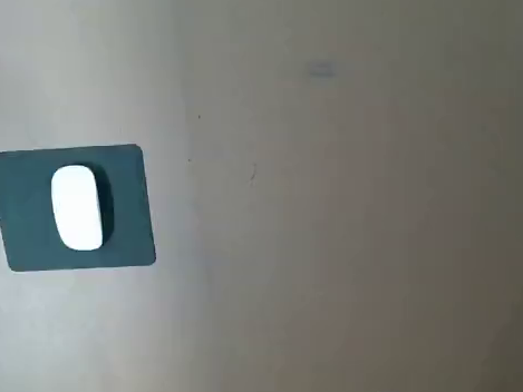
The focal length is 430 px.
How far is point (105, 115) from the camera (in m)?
0.550
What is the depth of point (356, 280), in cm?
60.1
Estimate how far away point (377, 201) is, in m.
0.572
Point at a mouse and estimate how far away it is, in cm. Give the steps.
Location: (76, 206)
Edge pixels: (69, 165), (82, 250)
Apparent size = √((82 − 69)² + (250 − 165)²) = 86 px
Real size ≈ 11.3 cm
Depth = focal length × real size ÷ apparent size = 430 × 11.3 ÷ 86 = 56.5 cm
